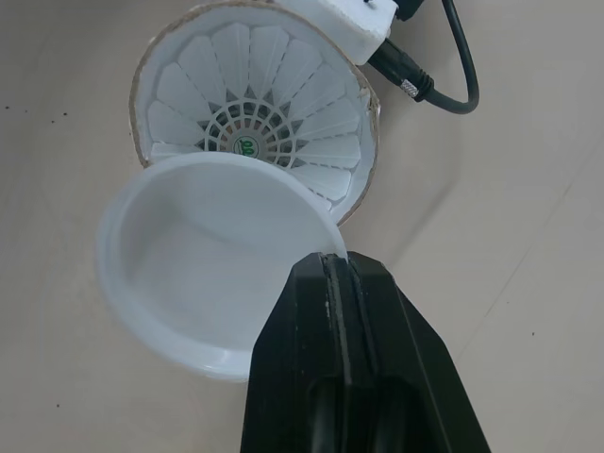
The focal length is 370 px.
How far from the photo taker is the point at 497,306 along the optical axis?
0.324m

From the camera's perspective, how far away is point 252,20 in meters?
0.109

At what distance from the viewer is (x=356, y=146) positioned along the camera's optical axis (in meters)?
0.137

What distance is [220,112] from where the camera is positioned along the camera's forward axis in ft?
0.514

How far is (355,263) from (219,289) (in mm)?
48

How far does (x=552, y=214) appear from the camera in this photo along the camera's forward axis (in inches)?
12.51

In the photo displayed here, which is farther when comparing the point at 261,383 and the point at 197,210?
the point at 197,210

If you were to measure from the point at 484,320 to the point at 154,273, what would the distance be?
0.306 meters

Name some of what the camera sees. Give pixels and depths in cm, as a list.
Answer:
- lid (203, 274): 11.0 cm

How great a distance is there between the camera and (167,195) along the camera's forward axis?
9.5cm

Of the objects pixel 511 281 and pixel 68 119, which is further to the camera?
pixel 511 281

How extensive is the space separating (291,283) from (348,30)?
10.9cm

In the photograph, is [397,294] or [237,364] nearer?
[397,294]

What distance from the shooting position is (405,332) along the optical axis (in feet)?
0.208

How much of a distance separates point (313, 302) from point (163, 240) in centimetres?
5.3

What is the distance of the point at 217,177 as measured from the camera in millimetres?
95

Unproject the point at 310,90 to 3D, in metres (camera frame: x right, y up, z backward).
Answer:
(0.003, 0.051, -0.134)

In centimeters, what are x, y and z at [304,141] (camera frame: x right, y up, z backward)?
(0.0, 3.6, -14.9)
